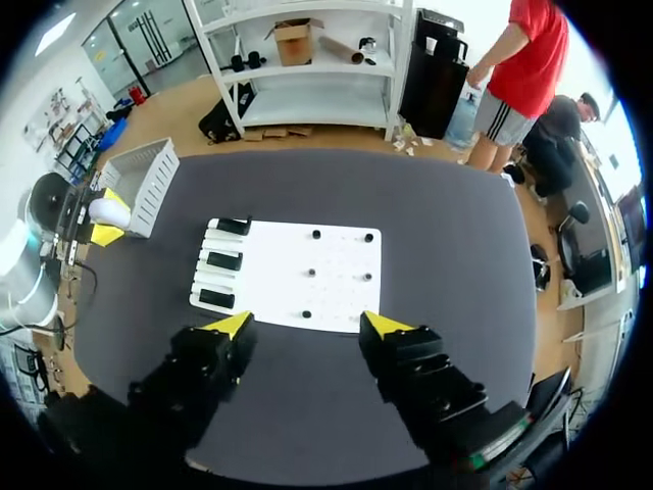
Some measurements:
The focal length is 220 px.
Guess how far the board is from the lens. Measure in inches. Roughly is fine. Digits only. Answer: 12
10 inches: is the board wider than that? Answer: No
